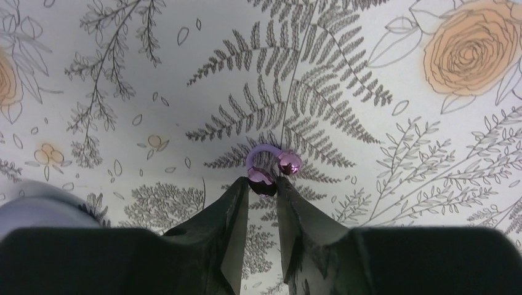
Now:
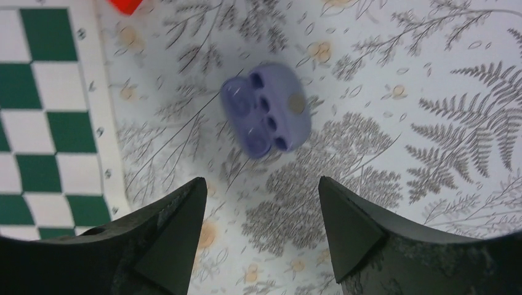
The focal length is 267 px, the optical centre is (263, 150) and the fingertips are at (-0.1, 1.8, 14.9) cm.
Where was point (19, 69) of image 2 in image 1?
out of view
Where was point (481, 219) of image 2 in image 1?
[390, 210]
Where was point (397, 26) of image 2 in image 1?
[83, 80]
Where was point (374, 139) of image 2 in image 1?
[183, 199]
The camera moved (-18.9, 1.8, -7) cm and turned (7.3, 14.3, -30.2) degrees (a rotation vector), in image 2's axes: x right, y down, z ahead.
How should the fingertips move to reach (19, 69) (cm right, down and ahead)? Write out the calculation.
In image 1: out of view, so can't triangulate
Depth ≈ 20.2 cm
Right of the camera ≈ -18.7 cm
Down from the camera ≈ -6.2 cm
Offset = (right, down, depth) - fingertips = (-18.7, -6.2, 20.2) - (-0.1, 1.8, 14.9) = (-18.6, -8.0, 5.3) cm
Between the fingers? no
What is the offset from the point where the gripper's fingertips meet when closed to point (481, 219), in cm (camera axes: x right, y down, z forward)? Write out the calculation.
In image 1: (390, 210)
Lens distortion: small
Corrected for the turn = (390, 210) rotated by (-7.3, -14.3, 30.2) degrees = (269, 279)
Disparity in x = 269 - 481 = -212 px
Pixels from centre = 269 - 263 = 6 px
Depth = (focal length × move right - pixels from centre × move ahead) / disparity = (267 × (-18.9) - 6 × (-7)) / (-212) = (-5046.3 - (-42)) / (-212) = -5004.3 / (-212) = 23.6 cm
Right of the camera ≈ 19.5 cm
Down from the camera ≈ 6.2 cm
Offset = (right, down, depth) - fingertips = (19.5, 6.2, 23.6) - (-0.1, 1.8, 14.9) = (19.6, 4.4, 8.7) cm
Between the fingers? no
